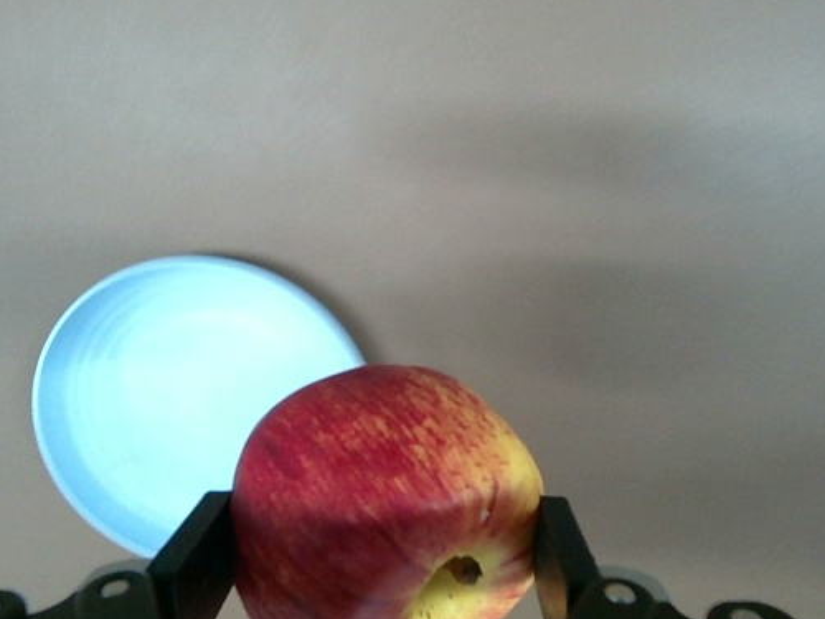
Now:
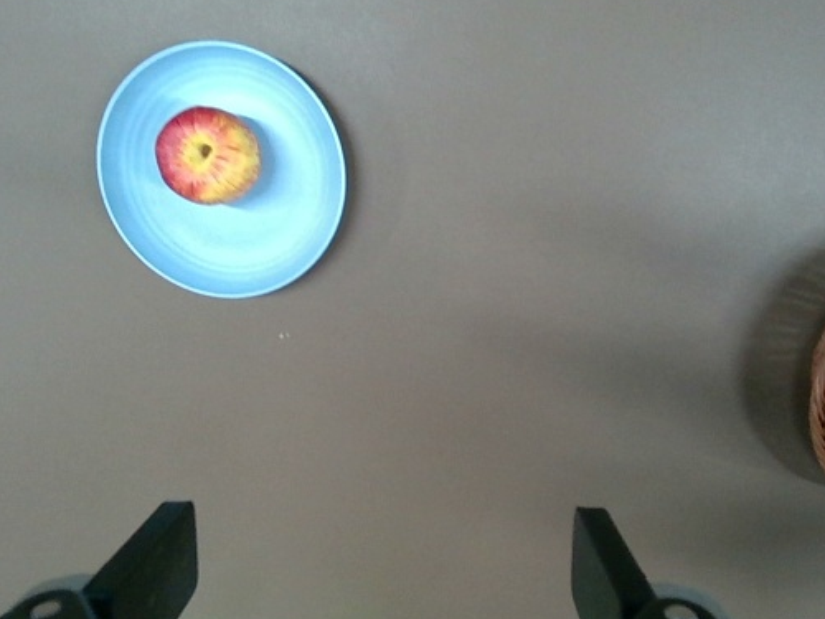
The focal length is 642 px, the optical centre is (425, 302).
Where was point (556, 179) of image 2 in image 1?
[644, 331]
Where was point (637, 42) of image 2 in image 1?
[722, 140]
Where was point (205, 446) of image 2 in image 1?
out of view
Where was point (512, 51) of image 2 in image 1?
[558, 185]
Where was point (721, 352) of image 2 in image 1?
out of view
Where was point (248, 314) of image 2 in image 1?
hidden
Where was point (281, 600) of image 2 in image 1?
out of view
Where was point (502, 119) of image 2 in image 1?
[560, 272]
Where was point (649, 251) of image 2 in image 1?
[778, 395]
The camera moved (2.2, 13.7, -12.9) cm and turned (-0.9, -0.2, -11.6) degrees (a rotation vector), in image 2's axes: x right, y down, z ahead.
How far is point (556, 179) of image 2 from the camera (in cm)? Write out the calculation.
Match in image 1: (644, 331)
Lens distortion: small
With the camera's turn undone = (644, 331) rotated by (0.9, 0.2, 11.6) degrees = (637, 365)
Disparity in y = 365 - 179 = 186 px
Pixels from centre = 365 - 302 = 63 px
Depth = (focal length * move down - pixels from centre * move ahead) / disparity = (642 * 13.7 - 63 * (-12.9)) / 186 = (8795.4 - (-812.7)) / 186 = 9608.1 / 186 = 51.7 cm
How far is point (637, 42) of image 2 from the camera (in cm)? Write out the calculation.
Match in image 1: (722, 140)
Lens distortion: small
With the camera's turn undone = (722, 140) rotated by (0.9, 0.2, 11.6) degrees = (753, 193)
Disparity in y = 193 - 42 = 151 px
Pixels from centre = 193 - 302 = -109 px
Depth = (focal length * move down - pixels from centre * move ahead) / disparity = (642 * 13.7 - (-109) * (-12.9)) / 151 = (8795.4 - 1406.1) / 151 = 7389.3 / 151 = 48.9 cm
